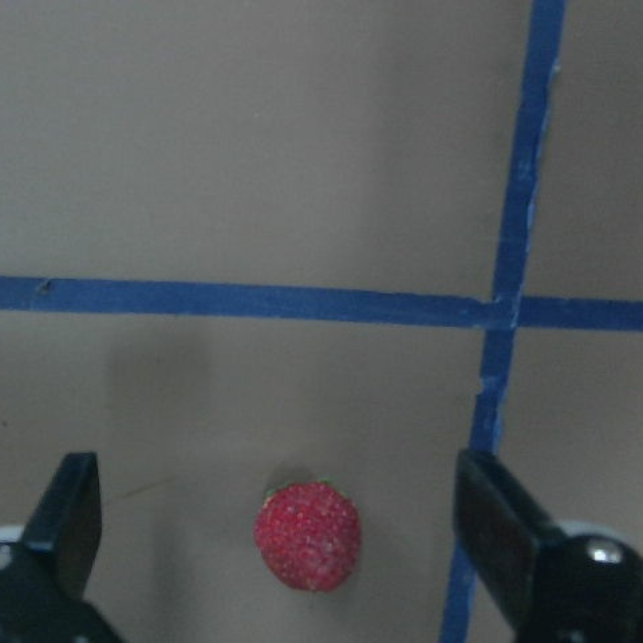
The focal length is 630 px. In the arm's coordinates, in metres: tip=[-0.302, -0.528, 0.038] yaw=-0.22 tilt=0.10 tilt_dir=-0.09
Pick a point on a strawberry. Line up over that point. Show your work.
Strawberry: pixel (307, 535)
Going straight down, the gripper lands at: (258, 423)
Gap right in the image ~ 0.011 m
Gap up in the image ~ -0.026 m
Image right, in the arm's axes = (cos(yaw), sin(yaw)) = (cos(-0.22), sin(-0.22)) = (0.976, -0.218)
Image up, in the arm's axes = (-sin(yaw), cos(yaw)) = (0.218, 0.976)
Move = gap right * image right + gap up * image up = 0.011 * (0.976, -0.218) + (-0.026) * (0.218, 0.976) = (0.005, -0.028) m
New position = tip + move = (-0.302, -0.528) + (0.005, -0.028) = (-0.297, -0.556) m
Length of the move = sqrt(0.005**2 + (-0.028)**2) = 0.028 m
Already lined up (within 0.02 m)? 0.028 >= 0.02, so no
